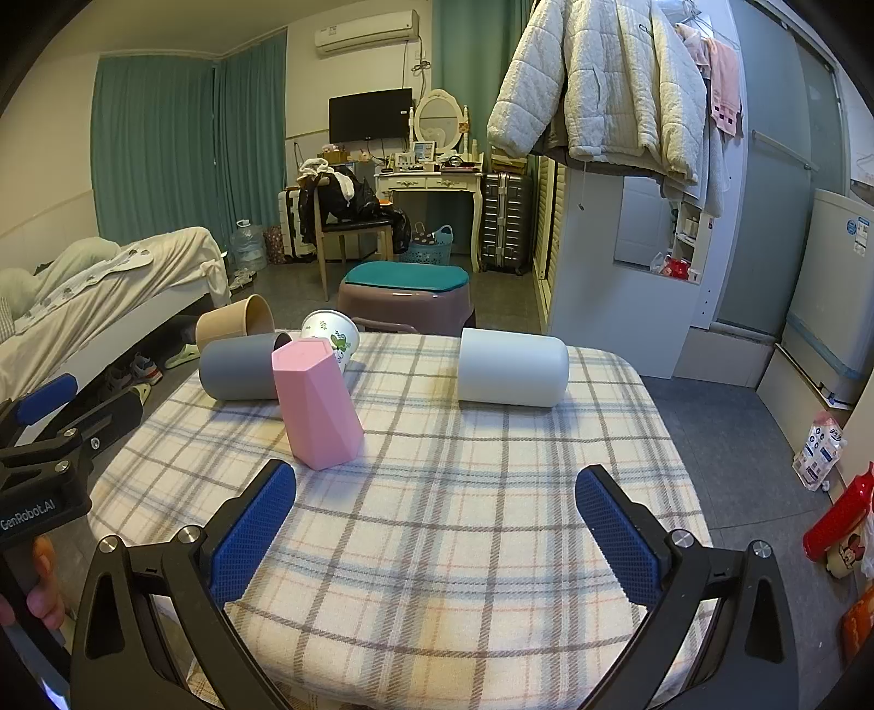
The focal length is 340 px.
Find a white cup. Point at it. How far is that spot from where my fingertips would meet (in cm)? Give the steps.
Where the fingertips would meet: pixel (440, 459), depth ≈ 12.9 cm
White cup: pixel (511, 367), depth ≈ 29.9 cm
Forward = object depth − fingertip depth = 29.9 − 12.9 = 17.0 cm
Right of the fingertips ≈ 6.5 cm
Down from the fingertips ≈ -3.6 cm
Distance = √(forward² + right² + down²) = √(17.0² + 6.5² + (-3.6)²) = 18.6 cm
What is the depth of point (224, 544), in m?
0.061
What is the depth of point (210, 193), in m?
2.636
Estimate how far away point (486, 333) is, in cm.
31.6
